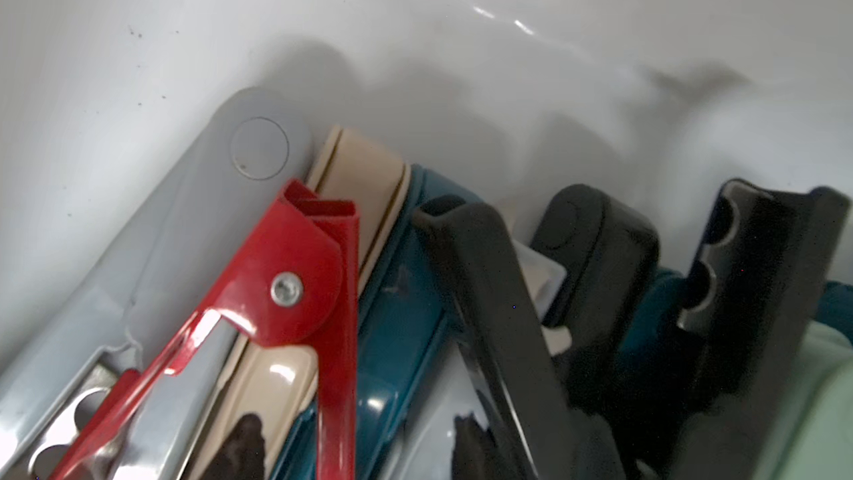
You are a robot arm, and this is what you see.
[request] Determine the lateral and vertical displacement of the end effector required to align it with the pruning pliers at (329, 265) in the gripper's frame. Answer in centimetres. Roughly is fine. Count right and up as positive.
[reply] -1, 3
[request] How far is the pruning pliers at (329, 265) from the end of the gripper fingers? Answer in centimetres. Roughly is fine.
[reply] 3
